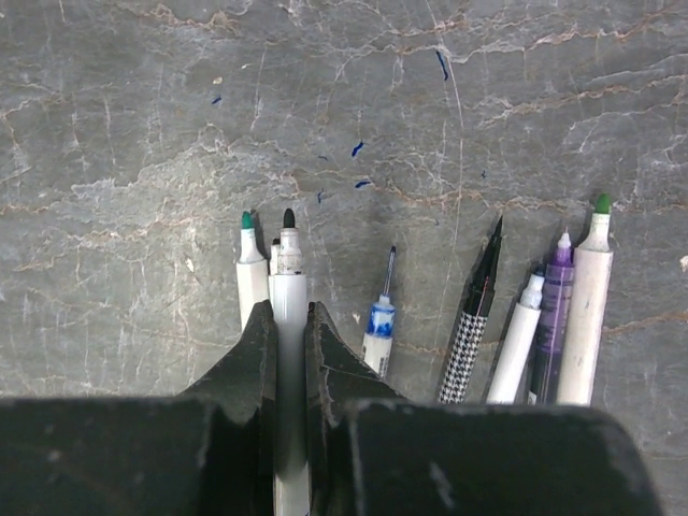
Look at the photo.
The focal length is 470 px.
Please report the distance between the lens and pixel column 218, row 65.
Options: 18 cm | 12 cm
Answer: 18 cm
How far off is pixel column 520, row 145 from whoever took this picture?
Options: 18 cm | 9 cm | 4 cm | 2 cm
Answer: 18 cm
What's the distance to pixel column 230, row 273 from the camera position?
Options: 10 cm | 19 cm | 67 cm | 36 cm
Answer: 19 cm
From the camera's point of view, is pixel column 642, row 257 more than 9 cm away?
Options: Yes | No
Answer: Yes
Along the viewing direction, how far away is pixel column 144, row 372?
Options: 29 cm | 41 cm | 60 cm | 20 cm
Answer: 20 cm
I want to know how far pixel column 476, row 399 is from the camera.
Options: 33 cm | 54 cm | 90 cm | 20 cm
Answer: 20 cm
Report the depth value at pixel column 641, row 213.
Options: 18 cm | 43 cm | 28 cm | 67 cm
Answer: 18 cm
